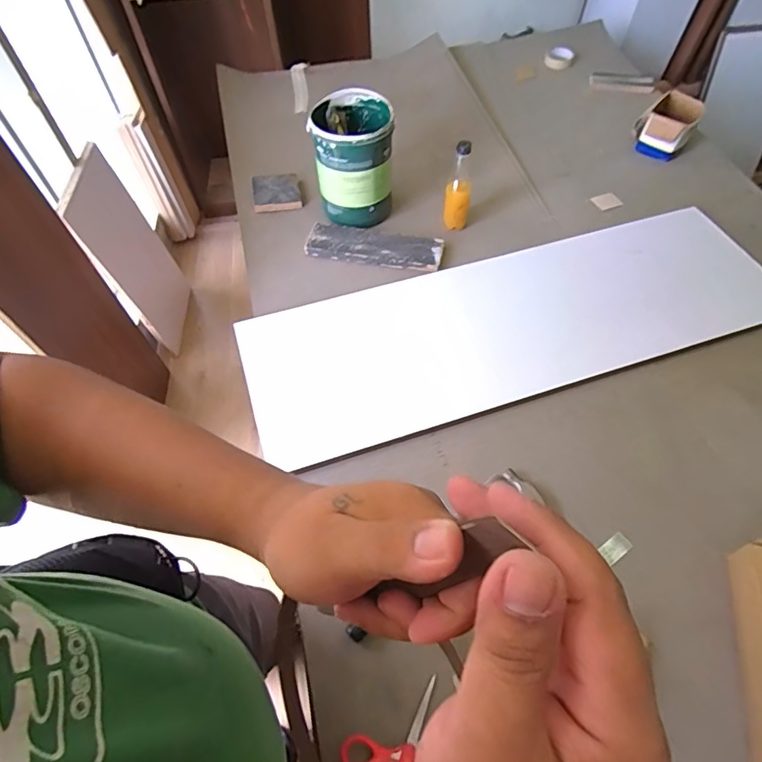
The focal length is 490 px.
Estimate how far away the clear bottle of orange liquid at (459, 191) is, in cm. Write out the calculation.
Edge pixels: (462, 140), (455, 230)
Physical size ≈ 20.0 cm
Apparent size = √((462 - 455)² + (230 - 140)²) = 90 px
Distance from the camera = focal length × physical size / apparent size = 490 × 20.0 / 90 = 108.9 cm
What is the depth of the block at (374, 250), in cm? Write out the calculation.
Edge pixels: (307, 237), (442, 257)
Physical size ≈ 30.5 cm
Apparent size = √((442 - 307)² + (257 - 237)²) = 136 px
Distance from the camera = focal length × physical size / apparent size = 490 × 30.5 / 136 = 109.9 cm
